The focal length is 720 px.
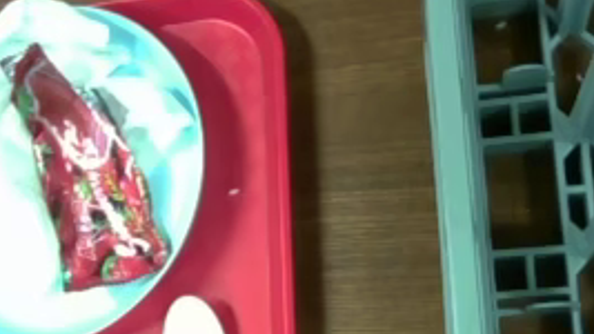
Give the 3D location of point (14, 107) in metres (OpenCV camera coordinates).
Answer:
(-0.143, -0.029, 0.377)

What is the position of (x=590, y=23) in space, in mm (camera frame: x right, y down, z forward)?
(139, -67, 344)

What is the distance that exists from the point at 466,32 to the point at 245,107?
131 millimetres

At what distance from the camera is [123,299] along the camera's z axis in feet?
1.20

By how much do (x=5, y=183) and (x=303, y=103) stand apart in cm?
15.6

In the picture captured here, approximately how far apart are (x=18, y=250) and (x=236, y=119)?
5.14 inches

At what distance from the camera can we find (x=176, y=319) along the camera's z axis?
353 millimetres

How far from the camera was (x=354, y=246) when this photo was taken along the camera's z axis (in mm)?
353

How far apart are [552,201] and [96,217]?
0.736ft

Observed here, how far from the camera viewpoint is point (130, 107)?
379mm

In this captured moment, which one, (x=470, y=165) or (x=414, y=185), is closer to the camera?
(x=470, y=165)

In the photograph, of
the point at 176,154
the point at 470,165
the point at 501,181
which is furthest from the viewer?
the point at 176,154

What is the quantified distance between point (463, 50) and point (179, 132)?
0.504 ft

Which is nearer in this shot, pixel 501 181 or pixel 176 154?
pixel 501 181

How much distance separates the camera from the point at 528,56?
0.35 metres

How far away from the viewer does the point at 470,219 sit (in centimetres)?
24.2

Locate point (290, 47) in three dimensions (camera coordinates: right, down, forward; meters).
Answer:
(-0.003, -0.062, 0.392)

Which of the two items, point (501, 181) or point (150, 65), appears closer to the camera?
point (501, 181)

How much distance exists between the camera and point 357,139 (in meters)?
0.37

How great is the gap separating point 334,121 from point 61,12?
0.15 m

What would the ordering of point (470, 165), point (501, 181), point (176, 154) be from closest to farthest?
point (470, 165)
point (501, 181)
point (176, 154)

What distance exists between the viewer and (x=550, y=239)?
32.3 centimetres

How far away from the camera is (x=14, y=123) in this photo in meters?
0.38
